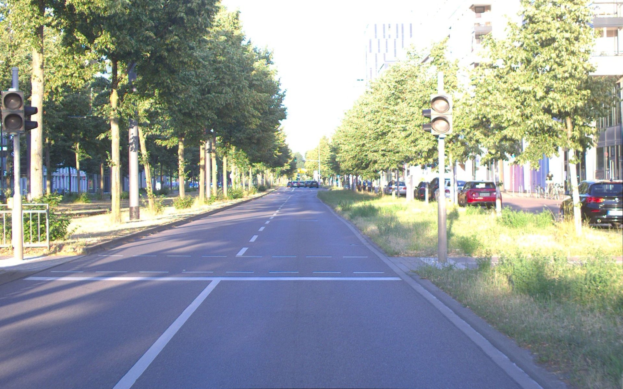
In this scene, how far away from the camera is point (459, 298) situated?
13976mm

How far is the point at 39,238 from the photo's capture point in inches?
936

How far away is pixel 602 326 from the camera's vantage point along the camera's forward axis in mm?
10556

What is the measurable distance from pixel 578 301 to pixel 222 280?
606 cm

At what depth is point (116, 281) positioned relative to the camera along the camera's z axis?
17.0 metres

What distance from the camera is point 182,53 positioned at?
112 feet

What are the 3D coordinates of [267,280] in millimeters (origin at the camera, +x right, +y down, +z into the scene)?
(-651, 1381, 17243)

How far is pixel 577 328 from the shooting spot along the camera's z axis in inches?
413

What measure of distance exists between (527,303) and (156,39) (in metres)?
21.6

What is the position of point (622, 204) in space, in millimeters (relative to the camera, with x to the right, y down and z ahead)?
(8450, 369, 30018)

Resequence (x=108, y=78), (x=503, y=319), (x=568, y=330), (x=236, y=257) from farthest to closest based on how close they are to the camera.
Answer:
(x=108, y=78) → (x=236, y=257) → (x=503, y=319) → (x=568, y=330)

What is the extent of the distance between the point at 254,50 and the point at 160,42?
30.8 meters

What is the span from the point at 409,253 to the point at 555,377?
14394 millimetres

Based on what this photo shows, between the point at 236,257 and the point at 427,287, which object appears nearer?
the point at 427,287

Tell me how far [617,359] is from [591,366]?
21 centimetres

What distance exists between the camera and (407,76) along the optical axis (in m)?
63.3

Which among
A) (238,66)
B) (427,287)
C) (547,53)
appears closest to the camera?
(427,287)

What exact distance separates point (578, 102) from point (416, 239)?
526 centimetres

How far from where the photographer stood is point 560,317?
11.4m

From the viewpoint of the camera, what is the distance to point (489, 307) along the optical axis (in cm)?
1258

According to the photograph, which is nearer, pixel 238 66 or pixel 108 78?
pixel 108 78

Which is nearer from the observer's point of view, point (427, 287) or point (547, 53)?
point (427, 287)

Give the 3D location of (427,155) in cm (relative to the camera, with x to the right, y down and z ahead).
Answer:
(585, -171, 5494)
